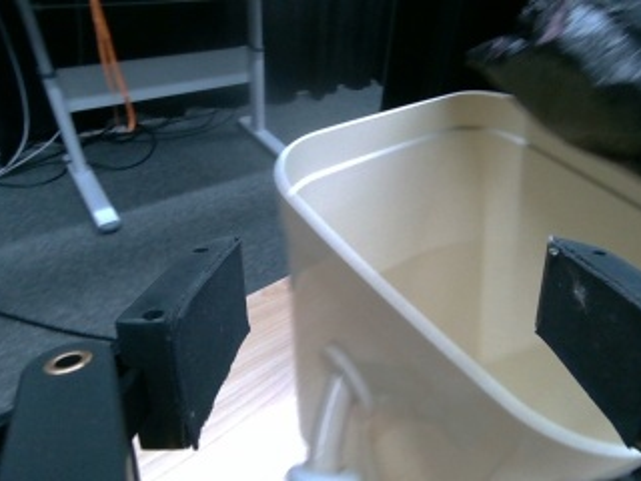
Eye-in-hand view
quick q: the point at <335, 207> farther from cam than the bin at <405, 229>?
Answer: nope
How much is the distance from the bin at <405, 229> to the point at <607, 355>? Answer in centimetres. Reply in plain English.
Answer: 18 cm
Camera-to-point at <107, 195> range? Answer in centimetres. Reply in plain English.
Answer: The point at <107, 195> sits about 161 cm away.
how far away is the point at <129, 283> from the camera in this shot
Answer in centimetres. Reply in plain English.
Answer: Somewhere near 131 cm.
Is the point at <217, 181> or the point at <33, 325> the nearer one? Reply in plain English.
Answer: Pretty sure it's the point at <33, 325>.
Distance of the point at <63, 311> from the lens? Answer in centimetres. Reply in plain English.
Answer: The camera is 122 cm from the point at <63, 311>.
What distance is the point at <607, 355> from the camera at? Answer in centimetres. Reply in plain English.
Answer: It's about 7 cm away.
